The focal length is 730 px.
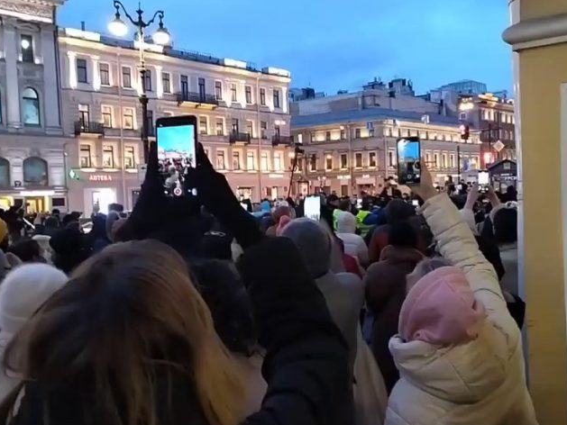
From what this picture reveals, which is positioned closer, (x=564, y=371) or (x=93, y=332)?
(x=93, y=332)

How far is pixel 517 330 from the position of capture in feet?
9.29

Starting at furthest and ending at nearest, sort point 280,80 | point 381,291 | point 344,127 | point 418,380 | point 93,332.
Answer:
point 344,127 → point 280,80 → point 381,291 → point 418,380 → point 93,332

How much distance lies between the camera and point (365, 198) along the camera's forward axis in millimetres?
20683

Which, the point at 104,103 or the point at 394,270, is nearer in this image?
the point at 394,270

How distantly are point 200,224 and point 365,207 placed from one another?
1465 cm

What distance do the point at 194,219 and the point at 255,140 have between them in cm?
6041

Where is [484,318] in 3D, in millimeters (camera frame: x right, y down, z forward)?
(744, 392, 2673)

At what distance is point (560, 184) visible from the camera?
9.04 feet

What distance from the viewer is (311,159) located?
78790 mm

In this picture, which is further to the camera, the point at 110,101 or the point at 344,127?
the point at 344,127

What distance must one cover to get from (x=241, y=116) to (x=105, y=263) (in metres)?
61.7

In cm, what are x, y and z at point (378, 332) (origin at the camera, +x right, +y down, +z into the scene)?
(61, 78, 471)

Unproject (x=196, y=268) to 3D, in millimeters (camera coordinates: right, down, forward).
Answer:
(-287, 186, 2434)

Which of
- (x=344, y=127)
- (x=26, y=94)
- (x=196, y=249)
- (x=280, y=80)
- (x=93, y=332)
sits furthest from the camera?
(x=344, y=127)

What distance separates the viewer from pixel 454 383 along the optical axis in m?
2.67

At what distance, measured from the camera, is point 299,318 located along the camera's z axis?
5.73 feet

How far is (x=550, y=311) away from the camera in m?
2.84

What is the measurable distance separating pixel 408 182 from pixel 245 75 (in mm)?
60376

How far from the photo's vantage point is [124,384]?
1373 mm

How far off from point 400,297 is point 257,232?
284 cm

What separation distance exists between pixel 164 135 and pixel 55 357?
3.43 metres

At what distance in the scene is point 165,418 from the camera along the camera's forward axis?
1396 mm
